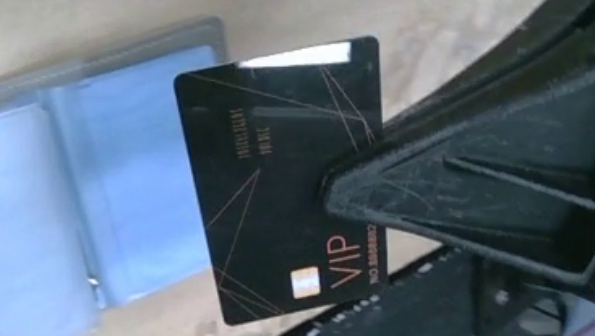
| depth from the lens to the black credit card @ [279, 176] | 19.4 cm |
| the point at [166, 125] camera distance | 26.4 cm |
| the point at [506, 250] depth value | 20.3 cm |
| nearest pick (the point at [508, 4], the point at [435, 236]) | the point at [435, 236] |
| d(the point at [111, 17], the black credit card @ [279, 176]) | 10.1 cm |
